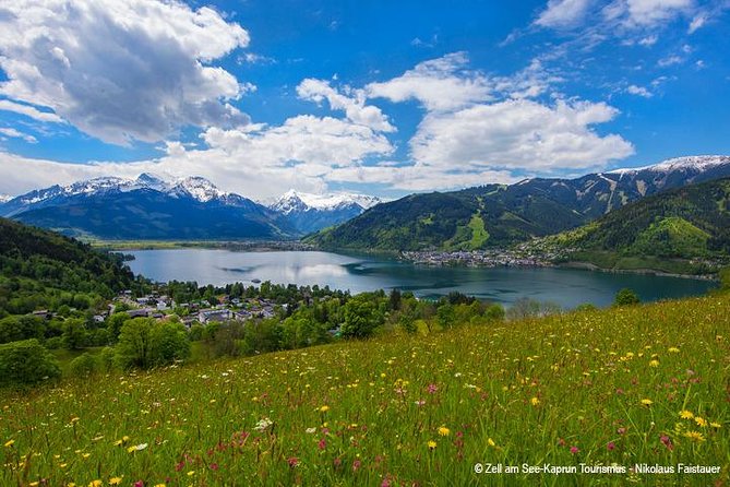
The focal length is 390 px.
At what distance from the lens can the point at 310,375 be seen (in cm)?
874

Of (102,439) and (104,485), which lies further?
(102,439)

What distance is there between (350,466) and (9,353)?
57.4m

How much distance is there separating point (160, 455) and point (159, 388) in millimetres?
6988

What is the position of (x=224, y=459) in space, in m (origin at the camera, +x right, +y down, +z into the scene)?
(-1.20, 1.84, 3.33)

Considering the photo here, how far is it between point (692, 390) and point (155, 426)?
22.0 feet

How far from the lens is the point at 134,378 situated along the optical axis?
42.5 ft

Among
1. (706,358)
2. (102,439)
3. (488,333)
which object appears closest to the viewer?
(102,439)

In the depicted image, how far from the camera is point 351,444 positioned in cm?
337

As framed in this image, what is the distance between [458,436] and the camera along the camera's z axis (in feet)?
11.6

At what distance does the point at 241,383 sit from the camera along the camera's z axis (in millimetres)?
8547

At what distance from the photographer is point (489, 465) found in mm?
2779

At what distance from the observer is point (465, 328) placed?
16.3 meters

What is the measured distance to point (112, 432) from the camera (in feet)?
17.5

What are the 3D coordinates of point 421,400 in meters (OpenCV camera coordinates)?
(0.70, 1.93, 4.81)

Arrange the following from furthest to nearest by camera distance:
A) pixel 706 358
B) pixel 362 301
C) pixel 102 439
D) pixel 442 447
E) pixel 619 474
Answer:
pixel 362 301 > pixel 706 358 > pixel 102 439 > pixel 442 447 > pixel 619 474

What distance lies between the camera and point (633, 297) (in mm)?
66062

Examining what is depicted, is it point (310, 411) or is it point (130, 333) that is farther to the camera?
point (130, 333)

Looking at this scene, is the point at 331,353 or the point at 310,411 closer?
the point at 310,411

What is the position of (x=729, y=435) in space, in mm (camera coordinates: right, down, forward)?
(3073, 1615, 3293)

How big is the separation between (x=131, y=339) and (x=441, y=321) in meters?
54.7

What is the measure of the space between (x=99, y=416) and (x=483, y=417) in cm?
687

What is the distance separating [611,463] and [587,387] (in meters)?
2.43
